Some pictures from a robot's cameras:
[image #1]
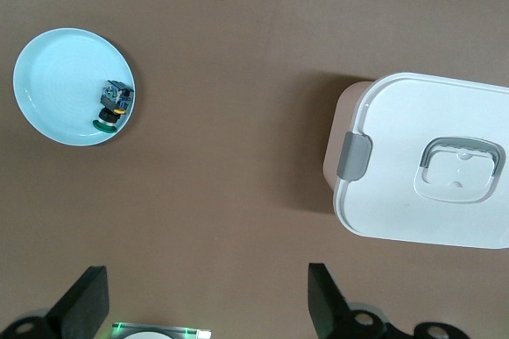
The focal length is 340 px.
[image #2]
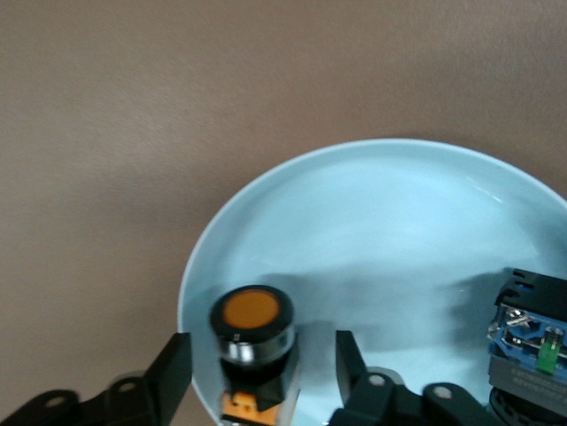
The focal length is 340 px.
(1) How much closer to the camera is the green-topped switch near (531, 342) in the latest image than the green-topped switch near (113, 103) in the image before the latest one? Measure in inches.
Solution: 15.9 inches.
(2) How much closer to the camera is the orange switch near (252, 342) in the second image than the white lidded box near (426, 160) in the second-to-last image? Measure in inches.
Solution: 13.1 inches.
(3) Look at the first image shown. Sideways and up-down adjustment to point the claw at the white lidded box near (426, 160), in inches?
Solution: 10.9 inches to the right and 0.4 inches up.
